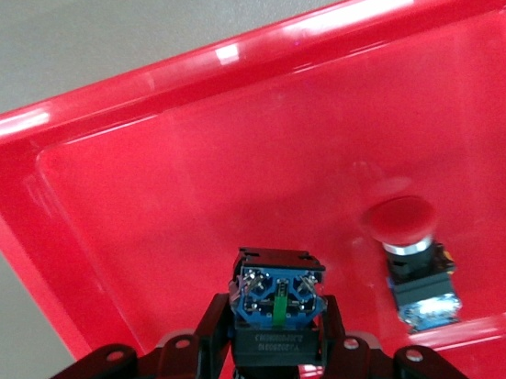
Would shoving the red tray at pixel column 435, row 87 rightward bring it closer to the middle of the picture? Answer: No
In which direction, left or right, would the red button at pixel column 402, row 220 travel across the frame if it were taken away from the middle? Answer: Right
